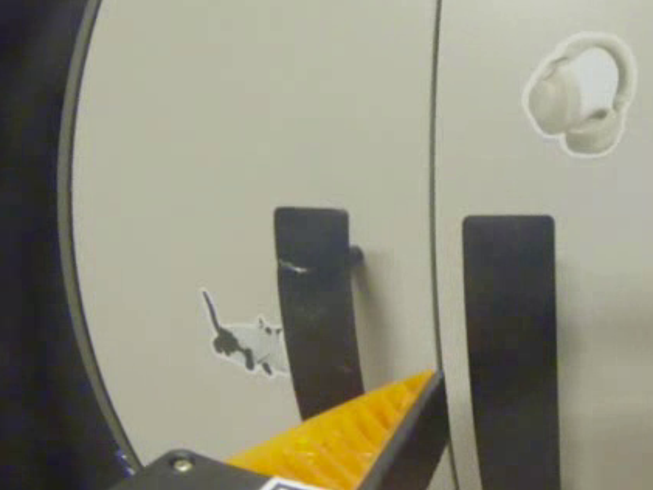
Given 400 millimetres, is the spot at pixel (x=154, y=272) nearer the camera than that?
yes
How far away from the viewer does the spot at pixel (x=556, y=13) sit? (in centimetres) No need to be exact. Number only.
16
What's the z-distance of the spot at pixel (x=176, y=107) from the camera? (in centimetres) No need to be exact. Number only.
27
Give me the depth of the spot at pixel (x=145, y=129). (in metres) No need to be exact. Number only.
0.28
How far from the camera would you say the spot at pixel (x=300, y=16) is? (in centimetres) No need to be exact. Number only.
22
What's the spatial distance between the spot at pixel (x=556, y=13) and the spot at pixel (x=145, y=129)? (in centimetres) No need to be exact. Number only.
24
